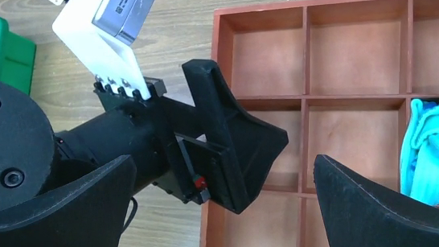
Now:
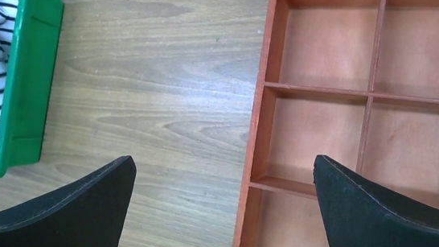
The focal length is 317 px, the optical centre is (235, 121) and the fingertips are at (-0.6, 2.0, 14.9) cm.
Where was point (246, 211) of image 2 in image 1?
[209, 213]
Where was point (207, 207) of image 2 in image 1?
[181, 220]
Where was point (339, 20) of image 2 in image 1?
[276, 40]
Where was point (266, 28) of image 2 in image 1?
[212, 51]
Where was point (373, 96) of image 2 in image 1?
[305, 98]
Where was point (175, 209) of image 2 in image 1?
[151, 225]
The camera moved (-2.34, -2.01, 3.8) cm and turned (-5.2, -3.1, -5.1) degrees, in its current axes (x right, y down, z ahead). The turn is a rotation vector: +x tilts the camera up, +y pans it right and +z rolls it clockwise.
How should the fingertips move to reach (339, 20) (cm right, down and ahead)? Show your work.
Same point in image 1: (276, 40)
Lens distortion: small
With the camera's turn undone = (276, 40) rotated by (5.2, 3.1, 5.1) degrees = (304, 13)
Disparity in x = 304 - 339 = -35 px
Pixels from centre = 304 - 235 = 69 px
Depth = (focal length * move right - pixels from centre * move ahead) / disparity = (317 * (-2.34) - 69 * 3.8) / (-35) = (-741.78 - 262.2) / (-35) = -1003.98 / (-35) = 28.7 cm
Right of the camera = (x - centre x) * depth / focal length = (339 - 235) * 28.7 / 317 = 9.4 cm
Down from the camera = (y - centre y) * depth / focal length = (20 - 121) * 28.7 / 317 = -9.1 cm
From the fingertips = (right, down, depth) - fingertips = (9.4, -9.1, 28.7) - (-0.6, 2.0, 14.9) = (10.0, -11.1, 13.8) cm
Would the fingertips close on that exact spot? no
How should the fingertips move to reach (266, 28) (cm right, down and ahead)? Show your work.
Same point in image 1: (212, 51)
Lens distortion: small
With the camera's turn undone = (212, 51) rotated by (5.2, 3.1, 5.1) degrees = (237, 19)
Disparity in x = 237 - 266 = -29 px
Pixels from centre = 237 - 235 = 2 px
Depth = (focal length * move right - pixels from centre * move ahead) / disparity = (317 * (-2.34) - 2 * 3.8) / (-29) = (-741.78 - 7.6) / (-29) = -749.38 / (-29) = 25.8 cm
Right of the camera = (x - centre x) * depth / focal length = (266 - 235) * 25.8 / 317 = 2.5 cm
Down from the camera = (y - centre y) * depth / focal length = (28 - 121) * 25.8 / 317 = -7.6 cm
From the fingertips = (right, down, depth) - fingertips = (2.5, -7.6, 25.8) - (-0.6, 2.0, 14.9) = (3.1, -9.6, 10.9) cm
Would the fingertips close on that exact spot? no
